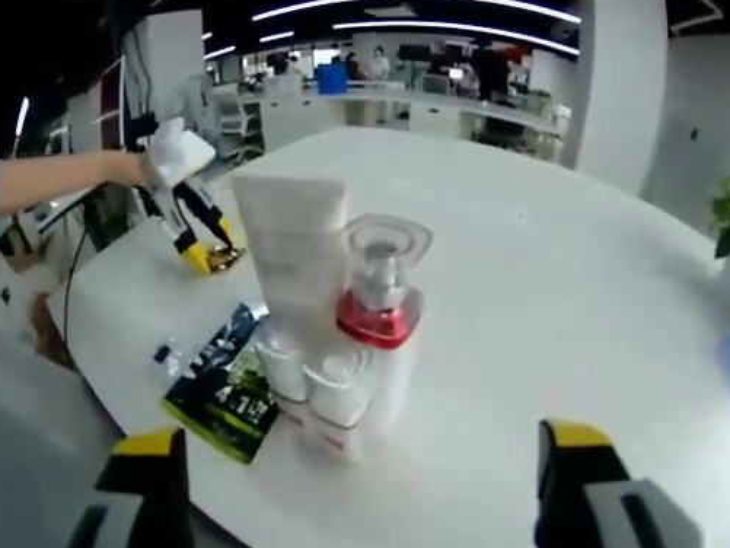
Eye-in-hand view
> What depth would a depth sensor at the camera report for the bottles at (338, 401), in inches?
5.4 inches
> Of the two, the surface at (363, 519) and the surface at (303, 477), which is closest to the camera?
The surface at (363, 519)
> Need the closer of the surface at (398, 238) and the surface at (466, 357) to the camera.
The surface at (398, 238)
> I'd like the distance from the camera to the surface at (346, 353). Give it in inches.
5.5 inches
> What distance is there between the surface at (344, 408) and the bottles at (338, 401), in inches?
0.2 inches
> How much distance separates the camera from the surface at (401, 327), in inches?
5.5 inches
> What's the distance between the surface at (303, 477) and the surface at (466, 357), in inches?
7.1 inches
